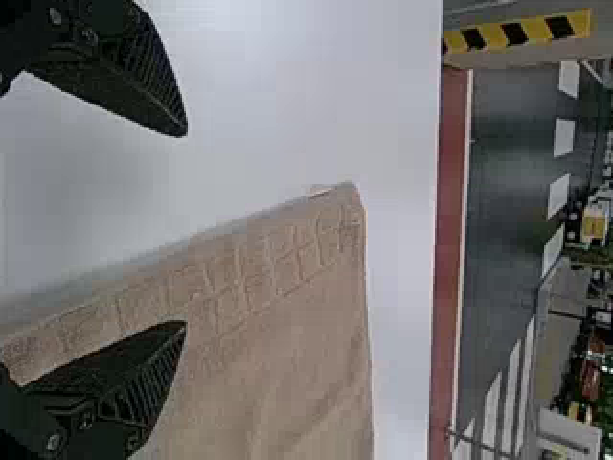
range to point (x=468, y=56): 7.4 feet
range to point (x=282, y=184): 1.2 feet
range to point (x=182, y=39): 0.9 feet
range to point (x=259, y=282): 1.1 feet
